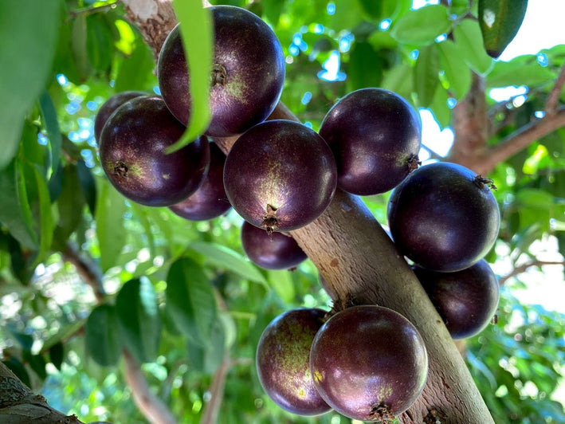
Between the round dark purple fruit at (230, 72) and the surface at (268, 243), the greater distance from the camera belongs to the surface at (268, 243).
Measured point to point, the round dark purple fruit at (230, 72) and the surface at (351, 143) are 0.035 m apart.
The camera is separated from the surface at (343, 135) by 0.163 m.
The estimated depth of the surface at (16, 32) from the camera is 0.092 m.
The 3D distance between the surface at (16, 32) and the surface at (343, 135) comes to 0.088 m.
The picture puts the surface at (351, 143) at a depth of 0.161 m.
